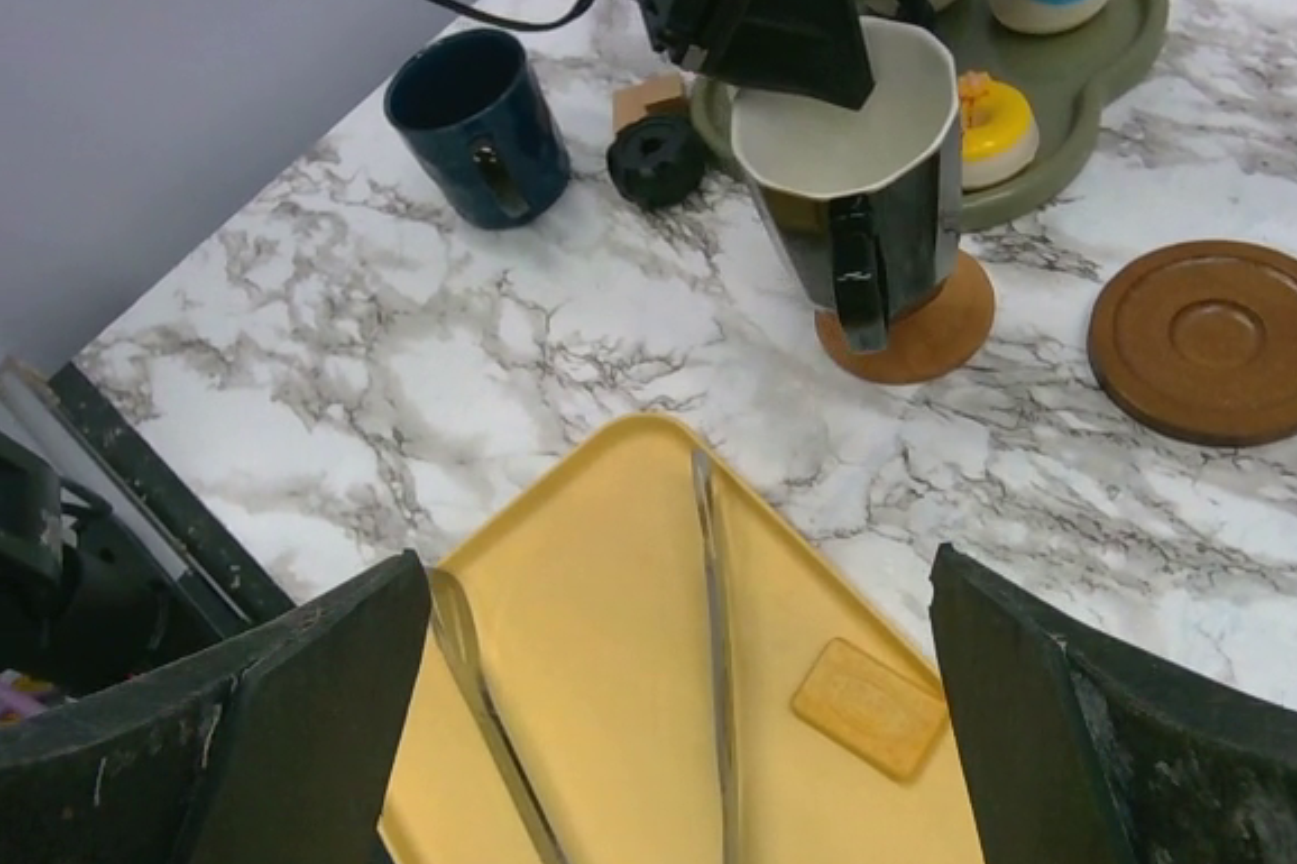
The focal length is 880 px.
The z-distance from the camera to the blue mug located at (461, 142) is 19.5 inches.
Based on the photo, the length of the blue mug located at (461, 142) is estimated at 4.6 inches.
Side to side, the width of the blue mug located at (461, 142) is about 3.2 inches.
Measured point to point, the brown coaster located at (1224, 344) and the blue mug located at (461, 142) are 16.1 inches apart.
